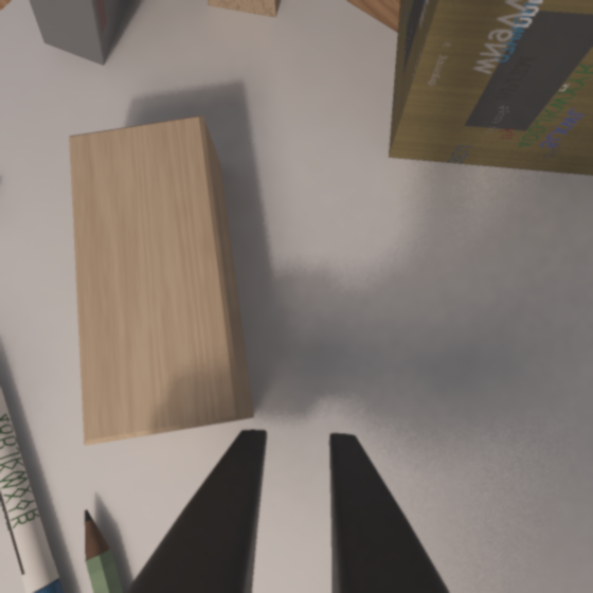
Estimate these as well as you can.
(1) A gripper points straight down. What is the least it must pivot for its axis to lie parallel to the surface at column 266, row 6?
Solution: Around 0°.
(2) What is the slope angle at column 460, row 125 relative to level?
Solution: Around 90°.
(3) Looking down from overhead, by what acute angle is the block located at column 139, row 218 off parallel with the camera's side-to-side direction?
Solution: Around 81°.
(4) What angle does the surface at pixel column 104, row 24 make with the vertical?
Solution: Around 18°.
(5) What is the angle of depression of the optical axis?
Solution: Around 77°.
